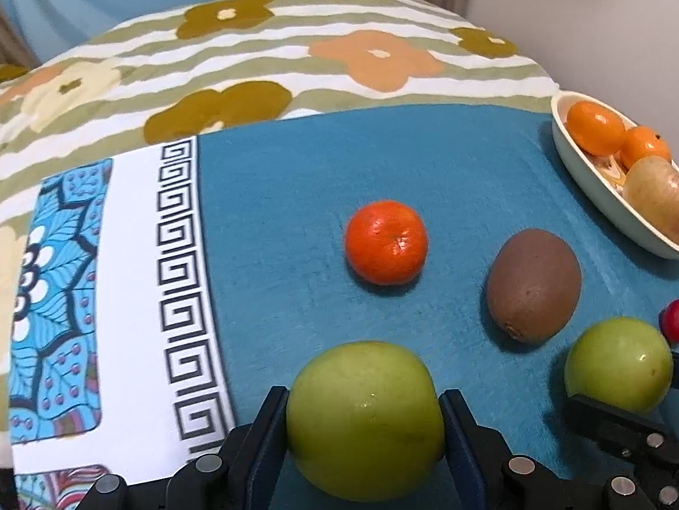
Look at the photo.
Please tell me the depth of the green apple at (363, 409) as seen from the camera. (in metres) 0.090m
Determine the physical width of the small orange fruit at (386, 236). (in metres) 0.037m
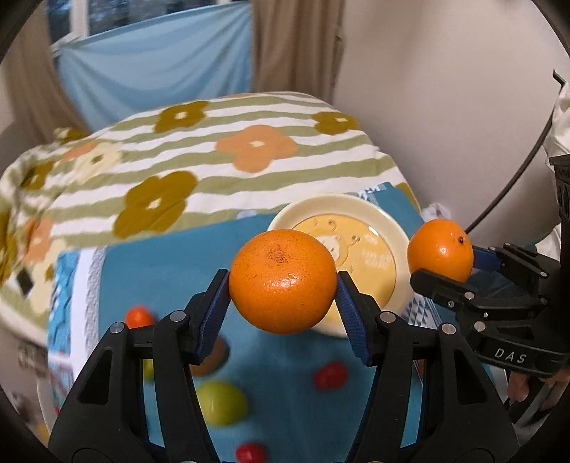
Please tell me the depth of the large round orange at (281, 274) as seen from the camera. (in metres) 0.097m
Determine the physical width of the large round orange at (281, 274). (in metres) 0.054m
